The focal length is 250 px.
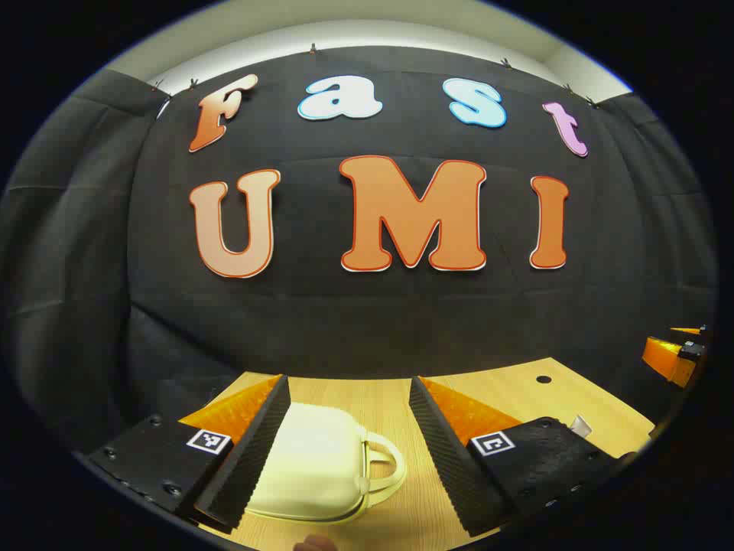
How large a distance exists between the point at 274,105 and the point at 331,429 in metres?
0.858

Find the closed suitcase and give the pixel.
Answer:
(314,467)

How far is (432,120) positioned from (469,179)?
7.99 inches

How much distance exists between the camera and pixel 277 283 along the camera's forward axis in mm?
592

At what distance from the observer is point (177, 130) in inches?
18.77

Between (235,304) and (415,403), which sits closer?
(415,403)

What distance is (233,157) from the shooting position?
0.509 m

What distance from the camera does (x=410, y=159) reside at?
52.6cm

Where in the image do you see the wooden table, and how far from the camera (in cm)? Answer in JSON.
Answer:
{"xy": [390, 398], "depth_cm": 59.9}

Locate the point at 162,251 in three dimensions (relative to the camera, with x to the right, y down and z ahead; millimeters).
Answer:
(-636, -91, 566)

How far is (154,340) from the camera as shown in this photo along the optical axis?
0.586 metres

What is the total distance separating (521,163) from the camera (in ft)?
1.600

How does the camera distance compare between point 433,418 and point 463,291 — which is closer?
point 433,418

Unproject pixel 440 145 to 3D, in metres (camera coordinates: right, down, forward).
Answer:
(0.189, -0.367, 0.510)

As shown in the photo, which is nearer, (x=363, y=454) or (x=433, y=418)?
(x=433, y=418)

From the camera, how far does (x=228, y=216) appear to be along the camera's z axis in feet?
1.799

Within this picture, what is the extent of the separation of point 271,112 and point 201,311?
687mm

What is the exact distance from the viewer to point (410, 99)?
1.565 feet

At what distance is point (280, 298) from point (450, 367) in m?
0.534
